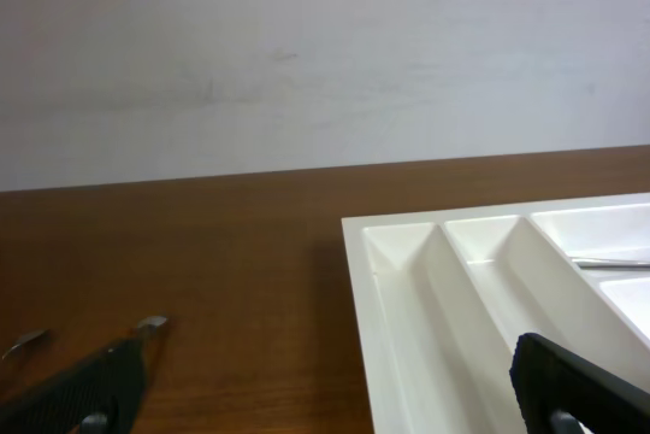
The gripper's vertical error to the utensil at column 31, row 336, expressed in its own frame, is 16.7 centimetres down.
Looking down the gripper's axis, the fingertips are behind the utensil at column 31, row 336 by 18.3 centimetres.
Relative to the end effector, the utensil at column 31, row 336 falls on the left.
